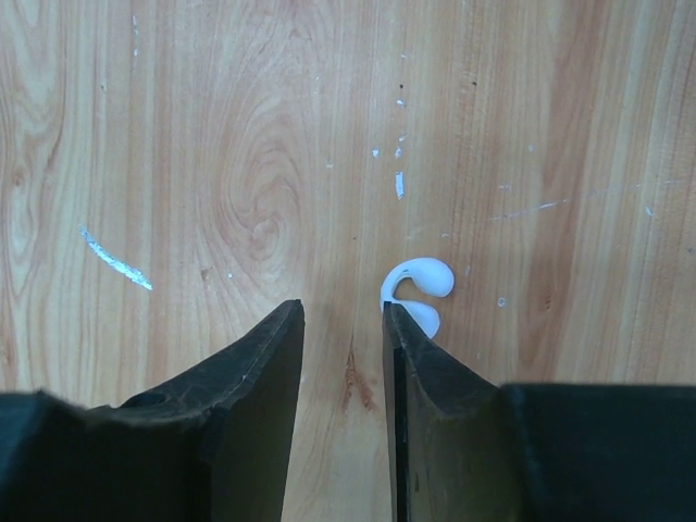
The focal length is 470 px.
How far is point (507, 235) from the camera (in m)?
0.159
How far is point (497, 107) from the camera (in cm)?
15.3
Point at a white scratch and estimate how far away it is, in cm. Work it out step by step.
Pixel: (120, 266)
Edges: (80, 233), (151, 289)
Span in pixels = sqrt((151 - 80)^2 + (289 - 233)^2) = 90 px
Actual span: about 3.3 cm
Distance = focal length * actual span / span in pixels = 470 * 3.3 / 90 = 17.2 cm
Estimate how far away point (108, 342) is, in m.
0.176
